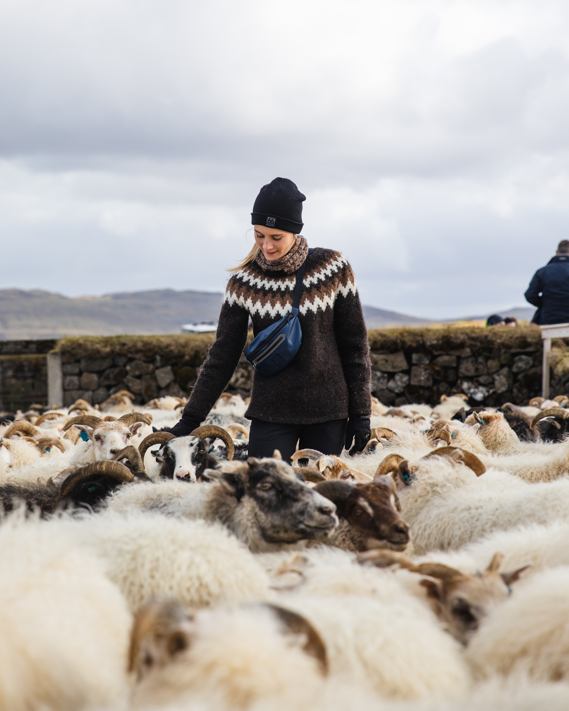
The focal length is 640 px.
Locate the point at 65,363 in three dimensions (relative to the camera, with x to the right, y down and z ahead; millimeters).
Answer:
(-5091, 191, 14961)

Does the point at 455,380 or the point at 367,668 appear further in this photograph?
the point at 455,380

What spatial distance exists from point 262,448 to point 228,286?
115 centimetres

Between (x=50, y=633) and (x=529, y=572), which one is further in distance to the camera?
(x=529, y=572)

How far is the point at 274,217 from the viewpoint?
4.16m

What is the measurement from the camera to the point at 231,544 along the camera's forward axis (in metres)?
2.57

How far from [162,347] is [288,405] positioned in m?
11.2

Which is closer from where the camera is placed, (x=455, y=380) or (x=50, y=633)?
(x=50, y=633)

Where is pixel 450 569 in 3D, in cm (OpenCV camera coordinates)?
(64, 82, 247)

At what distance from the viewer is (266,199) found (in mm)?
4180

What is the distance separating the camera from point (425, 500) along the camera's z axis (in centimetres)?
398

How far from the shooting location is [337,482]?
328 centimetres

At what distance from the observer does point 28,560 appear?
2139mm

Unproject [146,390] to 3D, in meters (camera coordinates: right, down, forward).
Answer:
(-3.22, 0.82, 14.97)

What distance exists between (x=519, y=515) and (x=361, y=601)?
1.65 metres

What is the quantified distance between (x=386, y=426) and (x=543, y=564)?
4.96m

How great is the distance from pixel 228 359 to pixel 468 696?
9.81ft

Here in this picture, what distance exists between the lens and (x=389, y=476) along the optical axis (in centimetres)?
350

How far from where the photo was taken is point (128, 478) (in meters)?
3.90

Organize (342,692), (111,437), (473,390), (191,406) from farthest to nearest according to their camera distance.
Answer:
(473,390) > (111,437) > (191,406) > (342,692)

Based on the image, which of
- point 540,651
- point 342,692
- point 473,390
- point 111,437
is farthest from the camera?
point 473,390

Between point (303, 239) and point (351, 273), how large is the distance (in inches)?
15.9

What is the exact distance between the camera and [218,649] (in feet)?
5.63
